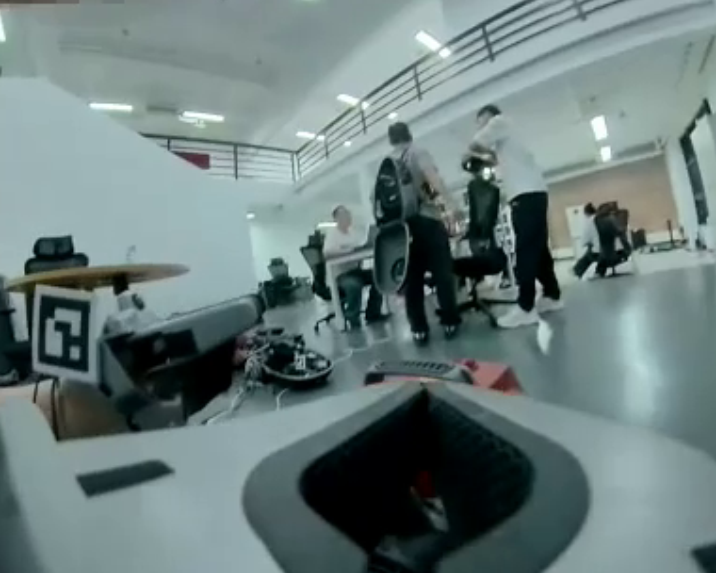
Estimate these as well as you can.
- Depth estimate for point 234,129, please.
1) 28.5 ft
2) 18.4 ft
- 1
- Is point 485,61 nearer than 20 ft to the camera or not?
1) Yes
2) No
- 1
- Compare the depth of point 677,281 and point 247,17; which is closer to the camera?
1) point 247,17
2) point 677,281
- 2
- Give me the depth of point 628,291.
1) 3.0 ft
2) 1.6 ft
3) 5.7 ft
4) 0.8 ft
- 3
- Distance of point 464,266 relative to point 234,129?
1) 32.2 ft
2) 15.7 ft
- 1
- How far away does point 464,266 sit from the point where this was shot?
1) 9.8 ft
2) 6.7 ft
- 2
- how far away is point 317,49 from the camera in this shot
1) 17.1 ft
2) 8.6 ft
3) 34.1 ft
4) 68.0 ft
- 1
- How far is point 677,281 located from point 247,17?
1) 49.8 ft
2) 95.6 ft
3) 183.2 ft
4) 26.0 ft
- 4
